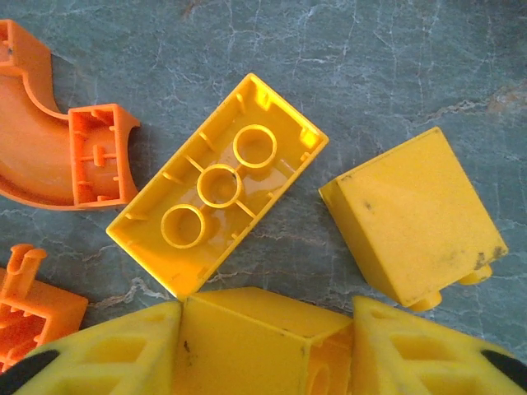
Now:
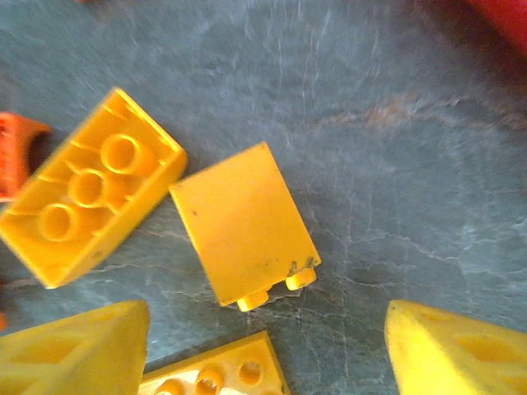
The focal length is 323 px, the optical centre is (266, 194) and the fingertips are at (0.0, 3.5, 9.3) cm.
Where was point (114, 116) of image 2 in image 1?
[245, 104]
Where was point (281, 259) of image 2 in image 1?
[467, 251]
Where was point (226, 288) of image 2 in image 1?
[409, 285]
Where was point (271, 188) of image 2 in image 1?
[451, 176]
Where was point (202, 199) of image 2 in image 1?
[375, 190]
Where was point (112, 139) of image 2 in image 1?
[244, 130]
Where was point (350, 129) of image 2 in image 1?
[470, 117]
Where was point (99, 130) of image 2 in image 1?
[227, 120]
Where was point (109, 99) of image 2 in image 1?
[239, 86]
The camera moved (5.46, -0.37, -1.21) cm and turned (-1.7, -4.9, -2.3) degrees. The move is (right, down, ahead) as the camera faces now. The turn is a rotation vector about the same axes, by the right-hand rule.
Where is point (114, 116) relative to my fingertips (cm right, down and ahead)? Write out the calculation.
Same point in image 1: (245, 104)
Lens distortion: small
With the camera's turn undone = (245, 104) rotated by (1.7, 4.9, 2.3) degrees = (276, 93)
Parallax in x = 276 - 114 = 162 px
Pixels from centre = 276 - 266 = 10 px
Depth = (focal length * move right - pixels from centre * move ahead) / parallax = (323 * 5.46 - 10 * (-1.21)) / 162 = (1763.58 - (-12.1)) / 162 = 1775.68 / 162 = 11.0 cm
Right of the camera = (x - centre x) * depth / focal length = (114 - 266) * 11.0 / 323 = -5.2 cm
Down from the camera = (y - centre y) * depth / focal length = (116 - 194) * 11.0 / 323 = -2.7 cm
Offset = (right, down, depth) - fingertips = (-5.2, -2.7, 11.0) - (0.0, 3.5, 9.3) = (-5.2, -6.2, 1.7) cm
Between the fingers? no
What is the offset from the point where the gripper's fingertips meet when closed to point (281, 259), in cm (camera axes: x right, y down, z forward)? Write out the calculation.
Same point in image 1: (467, 251)
Lens distortion: small
With the camera's turn undone = (467, 251) rotated by (1.7, 4.9, 2.3) degrees = (504, 253)
Parallax in x = 504 - 281 = 223 px
Pixels from centre = 504 - 266 = 238 px
Depth = (focal length * move right - pixels from centre * move ahead) / parallax = (323 * 5.46 - 238 * (-1.21)) / 223 = (1763.58 - (-287.98)) / 223 = 2051.56 / 223 = 9.2 cm
Right of the camera = (x - centre x) * depth / focal length = (281 - 266) * 9.2 / 323 = 0.4 cm
Down from the camera = (y - centre y) * depth / focal length = (259 - 194) * 9.2 / 323 = 1.9 cm
Offset = (right, down, depth) - fingertips = (0.4, 1.9, 9.2) - (0.0, 3.5, 9.3) = (0.4, -1.6, -0.1) cm
Between the fingers? maybe
